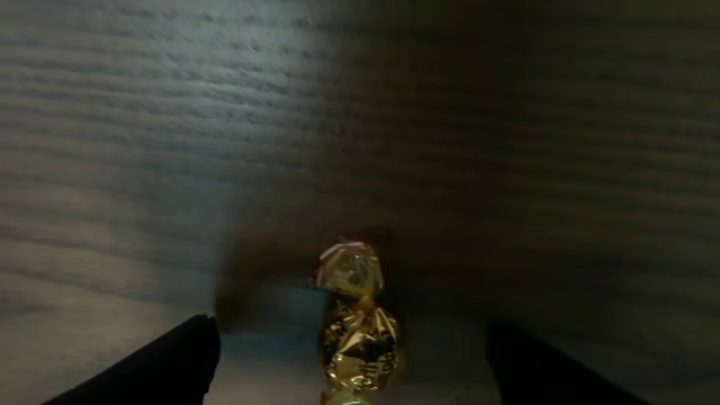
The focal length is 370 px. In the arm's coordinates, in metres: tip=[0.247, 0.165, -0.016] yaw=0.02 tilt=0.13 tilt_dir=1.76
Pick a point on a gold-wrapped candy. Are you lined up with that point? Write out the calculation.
Gold-wrapped candy: at (361, 333)
Spot straight below the gripper: (359, 318)
Gap right in the picture ~ 0.001 m
Gap up in the picture ~ 0.003 m
Picture right, in the arm's axes = (cos(yaw), sin(yaw)) = (cos(0.02), sin(0.02)) = (1.000, 0.020)
Picture up, in the arm's axes = (-sin(yaw), cos(yaw)) = (-0.020, 1.000)
Move = gap right * picture right + gap up * picture up = 0.001 * (1.000, 0.020) + 0.003 * (-0.020, 1.000) = (0.001, 0.003) m
Target = tip + move = (0.247, 0.165) + (0.001, 0.003) = (0.248, 0.168) m
Distance to move = sqrt(0.001**2 + 0.003**2) = 0.003 m
Lined up (within 0.02 m)? 0.003 < 0.02, so yes
